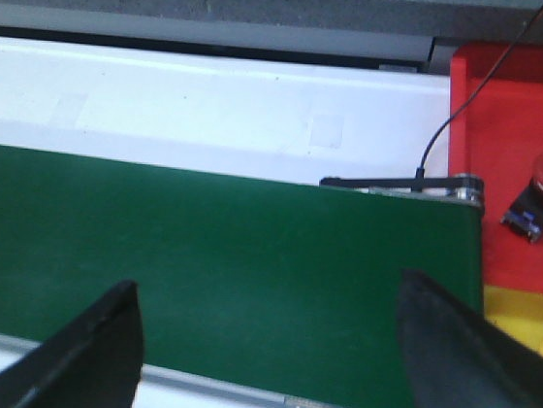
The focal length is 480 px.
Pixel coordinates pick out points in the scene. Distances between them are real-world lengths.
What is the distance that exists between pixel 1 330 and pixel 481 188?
335 mm

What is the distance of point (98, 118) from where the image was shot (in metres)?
0.490

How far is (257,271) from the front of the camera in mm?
321

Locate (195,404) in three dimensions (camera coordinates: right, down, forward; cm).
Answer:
(-5.4, 14.2, 34.9)

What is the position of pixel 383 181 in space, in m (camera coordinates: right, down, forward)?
(0.083, -0.017, 0.356)

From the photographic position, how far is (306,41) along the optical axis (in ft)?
1.609

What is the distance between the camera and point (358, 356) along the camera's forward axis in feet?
0.953

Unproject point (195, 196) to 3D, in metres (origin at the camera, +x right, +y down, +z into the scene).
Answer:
(-0.056, -0.005, 0.353)

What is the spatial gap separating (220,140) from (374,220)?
0.635 feet

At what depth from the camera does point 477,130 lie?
44.4 centimetres

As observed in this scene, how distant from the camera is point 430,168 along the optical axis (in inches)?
16.83

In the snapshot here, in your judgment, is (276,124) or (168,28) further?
(168,28)

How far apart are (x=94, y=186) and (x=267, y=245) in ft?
0.470

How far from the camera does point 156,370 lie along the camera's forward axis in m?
0.296

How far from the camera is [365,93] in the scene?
480mm

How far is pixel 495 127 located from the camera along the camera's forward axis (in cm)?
44.4

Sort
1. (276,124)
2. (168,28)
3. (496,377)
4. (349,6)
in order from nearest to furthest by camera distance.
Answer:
(496,377) < (349,6) < (276,124) < (168,28)

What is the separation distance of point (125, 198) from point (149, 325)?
10.0 centimetres

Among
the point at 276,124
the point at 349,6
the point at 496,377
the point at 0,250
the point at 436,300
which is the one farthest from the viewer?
the point at 276,124

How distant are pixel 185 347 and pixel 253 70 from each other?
0.313m

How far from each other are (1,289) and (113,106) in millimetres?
233

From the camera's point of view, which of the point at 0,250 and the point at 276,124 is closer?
the point at 0,250

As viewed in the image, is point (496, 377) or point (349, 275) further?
point (349, 275)
